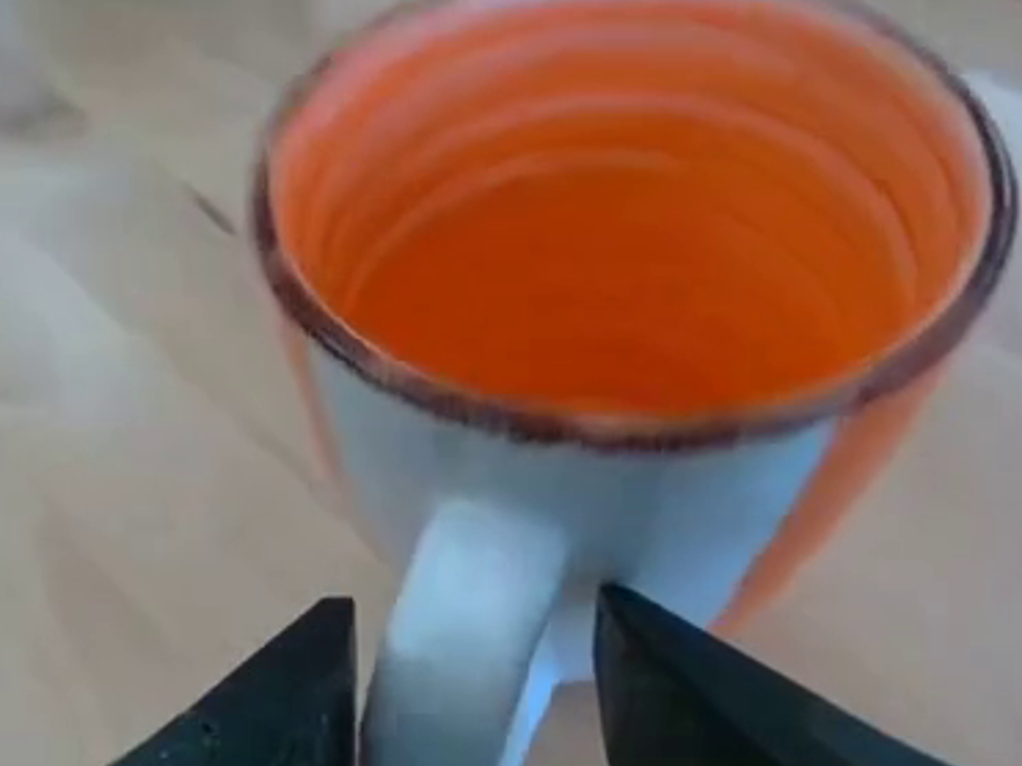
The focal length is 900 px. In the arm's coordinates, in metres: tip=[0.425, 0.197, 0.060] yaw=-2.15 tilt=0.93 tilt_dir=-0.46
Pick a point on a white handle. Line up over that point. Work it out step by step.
White handle: at (461, 692)
Where the gripper would land: (482, 635)
Gap right in the picture: about -0.002 m
Gap up in the picture: about -0.011 m
Picture right, in the arm's axes = (cos(yaw), sin(yaw)) = (cos(-2.15), sin(-2.15)) = (-0.547, -0.837)
Picture up, in the arm's axes = (-sin(yaw), cos(yaw)) = (0.837, -0.547)
Move = gap right * picture right + gap up * picture up = -0.002 * (-0.547, -0.837) + (-0.011) * (0.837, -0.547) = (-0.008, 0.008) m
New position = tip + move = (0.425, 0.197) + (-0.008, 0.008) = (0.417, 0.205) m
Length of the move = sqrt((-0.008)^2 + 0.008^2) = 0.011 m
Lined up to begin with (within 0.02 m)? 0.011 < 0.02, so yes
